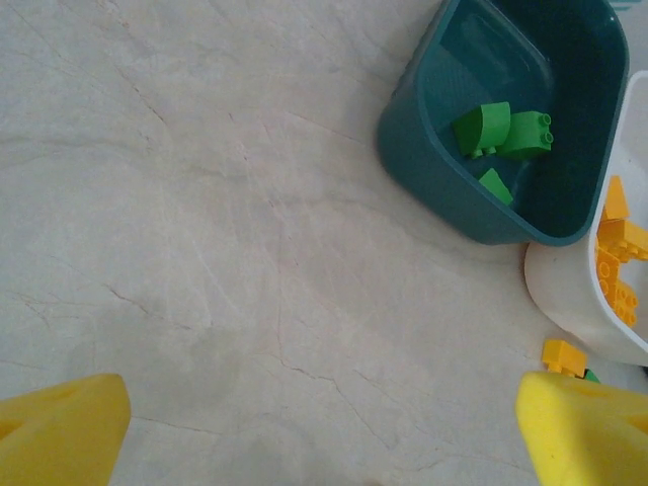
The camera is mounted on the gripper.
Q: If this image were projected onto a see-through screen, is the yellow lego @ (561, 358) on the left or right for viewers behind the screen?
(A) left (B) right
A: A
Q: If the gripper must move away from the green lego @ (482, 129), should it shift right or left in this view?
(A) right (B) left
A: B
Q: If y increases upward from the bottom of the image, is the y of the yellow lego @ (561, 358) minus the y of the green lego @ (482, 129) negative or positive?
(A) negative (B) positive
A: A
